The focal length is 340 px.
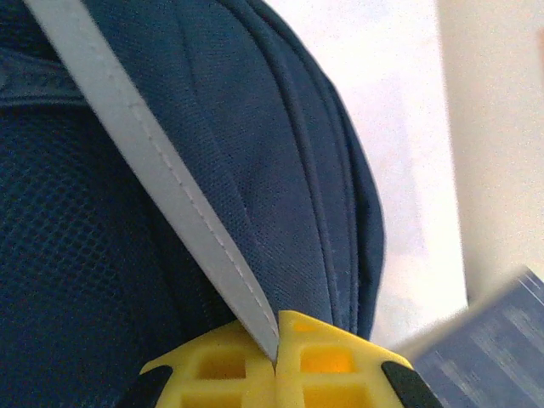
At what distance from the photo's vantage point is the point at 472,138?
615 mm

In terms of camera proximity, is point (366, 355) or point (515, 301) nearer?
point (366, 355)

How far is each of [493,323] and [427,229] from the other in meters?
0.316

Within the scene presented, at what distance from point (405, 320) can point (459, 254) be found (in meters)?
0.193

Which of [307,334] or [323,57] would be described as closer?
[307,334]

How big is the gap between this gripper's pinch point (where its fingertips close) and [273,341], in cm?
2.2

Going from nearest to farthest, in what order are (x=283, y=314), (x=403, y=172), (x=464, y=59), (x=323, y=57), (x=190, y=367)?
(x=190, y=367)
(x=283, y=314)
(x=323, y=57)
(x=403, y=172)
(x=464, y=59)

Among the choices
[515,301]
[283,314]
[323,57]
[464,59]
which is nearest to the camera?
[283,314]

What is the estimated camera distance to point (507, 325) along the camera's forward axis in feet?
0.783

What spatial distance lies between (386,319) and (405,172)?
8.55 inches

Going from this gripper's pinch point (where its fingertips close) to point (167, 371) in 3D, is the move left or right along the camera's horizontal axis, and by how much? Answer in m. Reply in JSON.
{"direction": "left", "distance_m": 0.021}

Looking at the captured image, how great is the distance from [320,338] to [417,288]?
0.516 metres

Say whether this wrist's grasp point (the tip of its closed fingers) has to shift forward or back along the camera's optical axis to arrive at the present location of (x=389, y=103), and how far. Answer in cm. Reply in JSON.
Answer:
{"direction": "forward", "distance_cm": 37.3}

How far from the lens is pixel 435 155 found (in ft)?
1.791

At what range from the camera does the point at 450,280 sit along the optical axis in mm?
594

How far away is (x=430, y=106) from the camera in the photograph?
1.743ft

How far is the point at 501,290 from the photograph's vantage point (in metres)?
0.237

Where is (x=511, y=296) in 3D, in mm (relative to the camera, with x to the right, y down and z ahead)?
(170, 66, 235)

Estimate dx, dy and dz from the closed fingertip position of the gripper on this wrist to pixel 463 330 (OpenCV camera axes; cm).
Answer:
(14.1, 5.9, 15.3)

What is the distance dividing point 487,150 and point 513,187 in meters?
0.078

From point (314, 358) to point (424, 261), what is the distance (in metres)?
0.527

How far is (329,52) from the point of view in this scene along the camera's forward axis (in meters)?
0.393

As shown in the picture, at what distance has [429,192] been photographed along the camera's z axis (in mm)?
539

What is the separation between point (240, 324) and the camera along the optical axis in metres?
0.081

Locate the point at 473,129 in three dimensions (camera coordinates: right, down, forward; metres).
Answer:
(0.369, -0.136, 0.610)

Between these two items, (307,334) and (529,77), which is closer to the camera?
(307,334)

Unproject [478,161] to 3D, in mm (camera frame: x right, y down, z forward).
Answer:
(385, -79, 617)
